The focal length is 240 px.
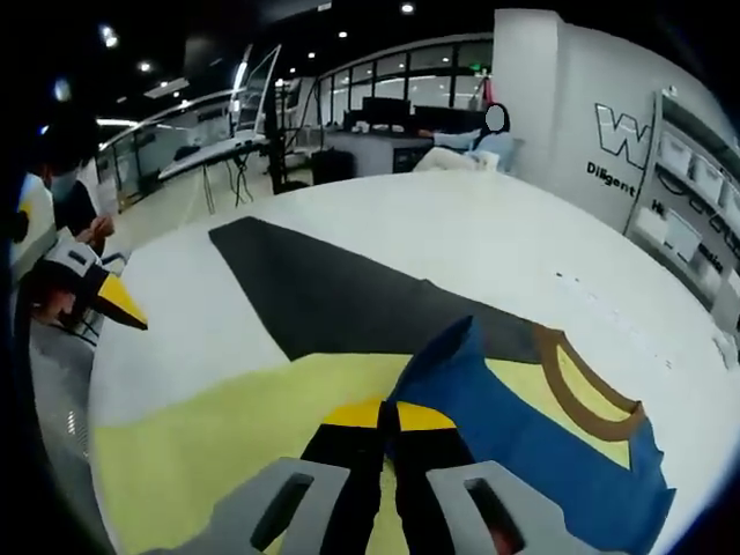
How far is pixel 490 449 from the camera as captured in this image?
116 millimetres

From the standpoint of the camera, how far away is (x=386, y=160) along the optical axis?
1.898m

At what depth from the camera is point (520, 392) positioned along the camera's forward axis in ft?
0.473

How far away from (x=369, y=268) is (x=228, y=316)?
15.1 centimetres

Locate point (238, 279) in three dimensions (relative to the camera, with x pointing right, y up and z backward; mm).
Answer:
(-158, 10, -236)

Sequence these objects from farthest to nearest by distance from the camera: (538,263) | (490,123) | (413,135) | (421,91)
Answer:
(421,91) > (413,135) > (490,123) > (538,263)

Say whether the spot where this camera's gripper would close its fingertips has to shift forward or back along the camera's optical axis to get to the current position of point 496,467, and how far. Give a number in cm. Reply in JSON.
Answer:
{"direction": "back", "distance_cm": 7.7}

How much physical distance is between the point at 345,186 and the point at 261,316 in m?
0.391

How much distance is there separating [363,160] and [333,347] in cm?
231.1

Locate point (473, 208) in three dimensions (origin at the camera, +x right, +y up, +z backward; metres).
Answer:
(0.172, 0.153, -0.428)

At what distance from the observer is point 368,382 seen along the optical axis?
153 mm

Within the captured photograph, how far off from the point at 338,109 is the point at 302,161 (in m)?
2.604

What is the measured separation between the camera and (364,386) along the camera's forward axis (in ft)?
0.493

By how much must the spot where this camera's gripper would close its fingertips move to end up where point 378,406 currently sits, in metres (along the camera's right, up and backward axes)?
(-0.013, 0.005, 0.032)

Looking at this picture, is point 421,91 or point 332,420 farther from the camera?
point 421,91

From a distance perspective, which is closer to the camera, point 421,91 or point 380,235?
point 380,235

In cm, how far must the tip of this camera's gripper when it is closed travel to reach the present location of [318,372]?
6.1

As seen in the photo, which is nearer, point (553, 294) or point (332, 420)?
point (332, 420)

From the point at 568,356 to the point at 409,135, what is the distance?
90.52 inches

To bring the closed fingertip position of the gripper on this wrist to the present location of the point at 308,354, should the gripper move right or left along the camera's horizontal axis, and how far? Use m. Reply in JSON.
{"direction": "left", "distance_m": 0.066}

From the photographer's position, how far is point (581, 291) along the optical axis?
0.244 m

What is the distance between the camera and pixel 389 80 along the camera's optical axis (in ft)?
10.995

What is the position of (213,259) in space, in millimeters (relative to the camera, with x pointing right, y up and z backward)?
(-226, 39, -268)

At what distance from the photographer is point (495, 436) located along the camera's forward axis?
12.2 cm

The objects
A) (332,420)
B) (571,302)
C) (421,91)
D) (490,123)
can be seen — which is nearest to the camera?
(332,420)

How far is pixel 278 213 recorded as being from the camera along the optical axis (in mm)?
380

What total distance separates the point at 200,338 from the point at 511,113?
8.586ft
